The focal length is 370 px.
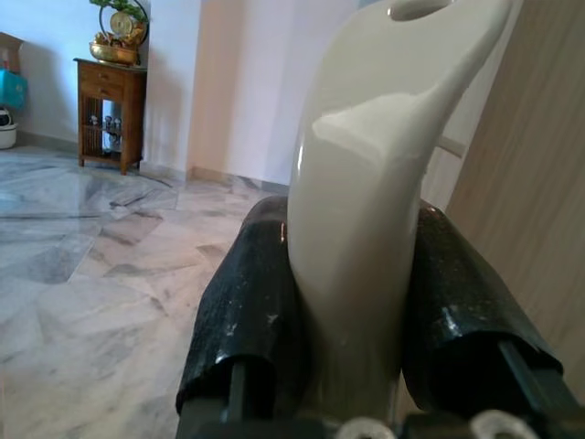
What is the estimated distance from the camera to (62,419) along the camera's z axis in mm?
837

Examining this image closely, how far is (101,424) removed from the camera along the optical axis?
2.760ft

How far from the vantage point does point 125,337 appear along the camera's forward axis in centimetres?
109.9

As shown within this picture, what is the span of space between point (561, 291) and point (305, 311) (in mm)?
940

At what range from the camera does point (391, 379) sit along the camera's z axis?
6.7 cm

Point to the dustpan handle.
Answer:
(366, 182)

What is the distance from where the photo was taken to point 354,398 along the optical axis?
0.066m

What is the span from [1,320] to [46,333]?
0.140 meters

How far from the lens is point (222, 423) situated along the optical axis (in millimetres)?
74

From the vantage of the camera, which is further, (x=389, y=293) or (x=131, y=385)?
(x=131, y=385)

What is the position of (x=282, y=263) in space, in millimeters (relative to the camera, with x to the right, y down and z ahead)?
(-2, 8, 63)

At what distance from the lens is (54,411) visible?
2.792 ft

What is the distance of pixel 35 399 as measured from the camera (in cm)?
86.7

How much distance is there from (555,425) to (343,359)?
0.067m

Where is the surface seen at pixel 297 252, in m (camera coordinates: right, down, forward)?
(0.001, 0.006, 0.061)

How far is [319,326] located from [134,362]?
3.687 feet

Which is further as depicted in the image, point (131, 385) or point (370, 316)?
point (131, 385)
